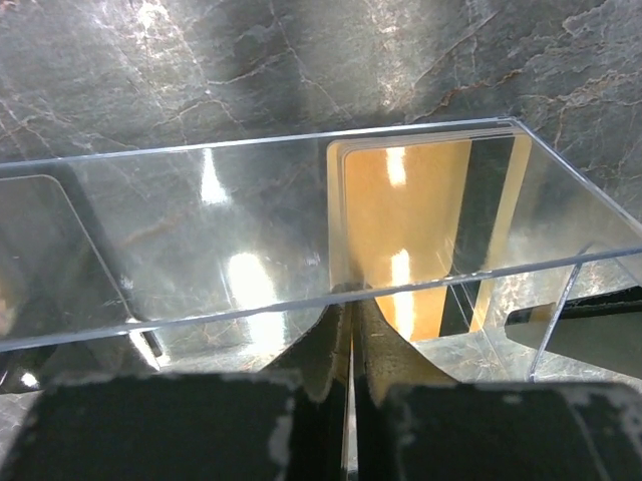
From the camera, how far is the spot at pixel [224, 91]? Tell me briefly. About 11.3 centimetres from the camera.
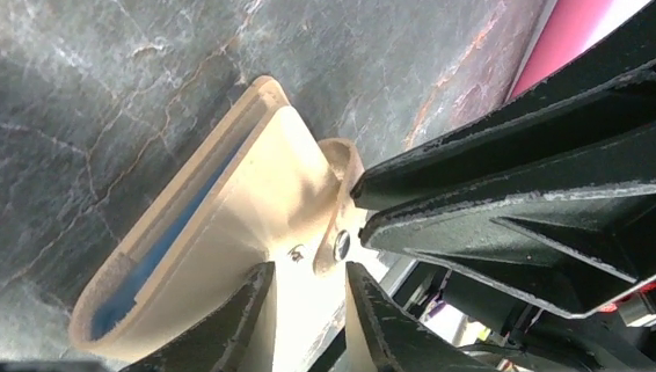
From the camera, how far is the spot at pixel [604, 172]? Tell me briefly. About 12.4 centimetres from the camera.
